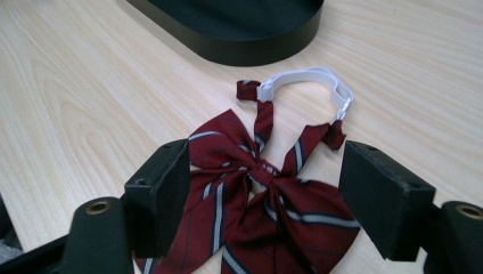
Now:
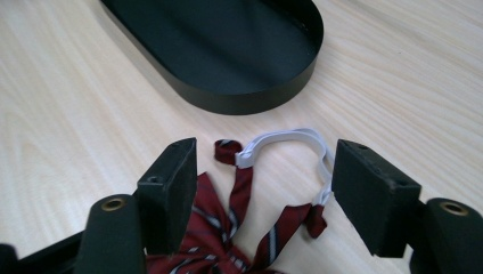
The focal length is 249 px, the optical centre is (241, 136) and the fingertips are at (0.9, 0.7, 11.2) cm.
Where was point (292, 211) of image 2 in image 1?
[312, 130]
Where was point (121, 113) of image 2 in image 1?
[147, 73]
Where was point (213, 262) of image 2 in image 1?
[246, 171]
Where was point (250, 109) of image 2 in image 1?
[263, 58]
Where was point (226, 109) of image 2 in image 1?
[241, 60]
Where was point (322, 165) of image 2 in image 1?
[335, 93]
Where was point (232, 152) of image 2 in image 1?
[254, 86]
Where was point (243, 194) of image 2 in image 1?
[266, 122]
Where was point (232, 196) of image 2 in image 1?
[257, 124]
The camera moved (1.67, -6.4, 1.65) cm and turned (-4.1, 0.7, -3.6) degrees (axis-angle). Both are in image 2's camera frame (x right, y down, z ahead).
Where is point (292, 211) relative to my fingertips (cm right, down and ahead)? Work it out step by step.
In image 1: (312, 130)
Lens distortion: small
Corrected for the turn = (312, 130) rotated by (4.1, -0.7, 3.6) degrees = (310, 117)
Disparity in y = 117 - 211 = -94 px
Pixels from centre = 117 - 136 = -19 px
Depth = (focal length × move down - pixels from centre × move ahead) / disparity = (249 × (-6.4) - (-19) × 1.65) / (-94) = (-1593.6 - (-31.35)) / (-94) = -1562.25 / (-94) = 16.6 cm
Right of the camera = (x - centre x) × depth / focal length = (292 - 241) × 16.6 / 249 = 3.4 cm
Down from the camera = (y - centre y) × depth / focal length = (211 - 136) × 16.6 / 249 = 5.0 cm
Offset = (right, down, depth) - fingertips = (3.4, 5.0, 16.6) - (0.9, 0.7, 11.2) = (2.5, 4.3, 5.4) cm
Is that point where the fingertips would close? no
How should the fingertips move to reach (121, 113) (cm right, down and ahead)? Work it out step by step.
In image 1: (147, 73)
Lens distortion: small
Corrected for the turn = (147, 73) rotated by (4.1, -0.7, 3.6) degrees = (146, 47)
Disparity in y = 47 - 113 = -66 px
Pixels from centre = 47 - 136 = -89 px
Depth = (focal length × move down - pixels from centre × move ahead) / disparity = (249 × (-6.4) - (-89) × 1.65) / (-66) = (-1593.6 - (-146.85)) / (-66) = -1446.75 / (-66) = 21.9 cm
Right of the camera = (x - centre x) × depth / focal length = (121 - 241) × 21.9 / 249 = -10.6 cm
Down from the camera = (y - centre y) × depth / focal length = (113 - 136) × 21.9 / 249 = -2.0 cm
Offset = (right, down, depth) - fingertips = (-10.6, -2.0, 21.9) - (0.9, 0.7, 11.2) = (-11.5, -2.7, 10.7) cm
Is that point where the fingertips would close? no
